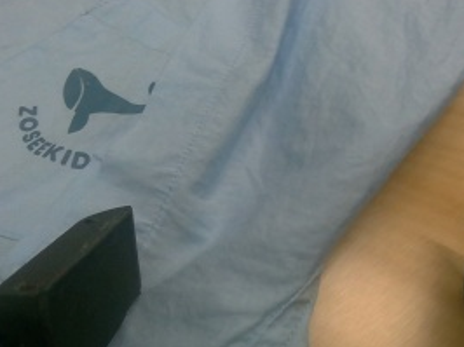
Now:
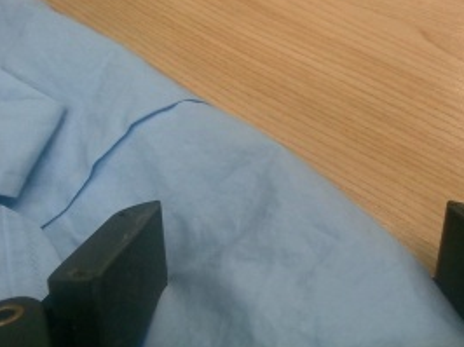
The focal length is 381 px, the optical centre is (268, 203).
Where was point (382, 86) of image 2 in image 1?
out of view
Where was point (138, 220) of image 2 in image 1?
on the gripper
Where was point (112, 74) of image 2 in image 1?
out of view
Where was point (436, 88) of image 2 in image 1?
out of view
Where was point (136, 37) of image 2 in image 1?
out of view
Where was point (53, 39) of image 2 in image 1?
out of view
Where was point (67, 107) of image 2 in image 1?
out of view
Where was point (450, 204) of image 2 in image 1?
on the gripper
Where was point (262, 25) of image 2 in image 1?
out of view
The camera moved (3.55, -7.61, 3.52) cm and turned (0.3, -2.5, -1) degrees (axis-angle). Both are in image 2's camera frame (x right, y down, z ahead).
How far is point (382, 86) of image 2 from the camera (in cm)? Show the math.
In image 1: out of view, so can't triangulate
Depth by eye ≈ 13.7 cm
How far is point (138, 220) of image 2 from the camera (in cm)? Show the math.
In image 1: it moves with the camera, so can't triangulate
Depth by eye ≈ 8.0 cm
